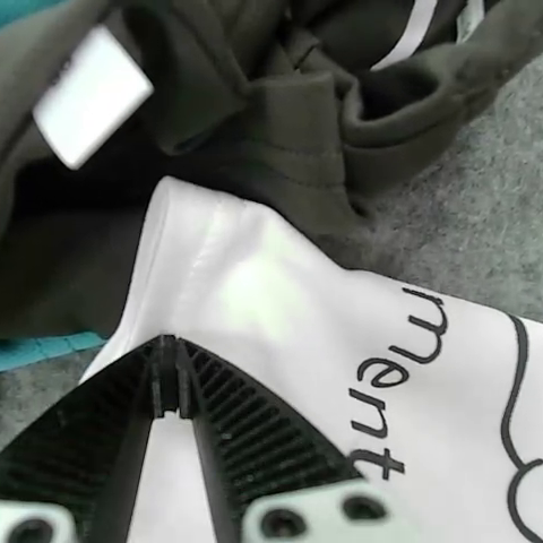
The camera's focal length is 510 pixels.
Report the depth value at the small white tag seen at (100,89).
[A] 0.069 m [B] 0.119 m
A
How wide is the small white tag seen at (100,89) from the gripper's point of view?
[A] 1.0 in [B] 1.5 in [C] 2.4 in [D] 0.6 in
D
